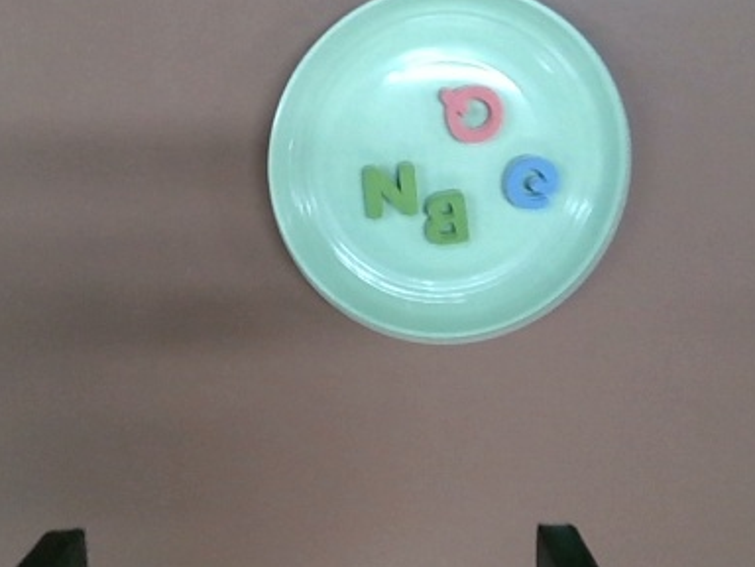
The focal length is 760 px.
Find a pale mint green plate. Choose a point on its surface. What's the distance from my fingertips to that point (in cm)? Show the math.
Where the fingertips would meet: at (312, 540), depth ≈ 16.4 cm
Pale mint green plate: at (464, 264), depth ≈ 44.8 cm
Forward = object depth - fingertip depth = 44.8 - 16.4 = 28.4 cm
Right of the fingertips ≈ 7.1 cm
Down from the fingertips ≈ -5.9 cm
Straight-line distance = √(forward² + right² + down²) = √(28.4² + 7.1² + (-5.9)²) = 29.9 cm
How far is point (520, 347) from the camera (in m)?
0.47
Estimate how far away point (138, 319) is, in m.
0.46
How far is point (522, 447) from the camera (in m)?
0.49
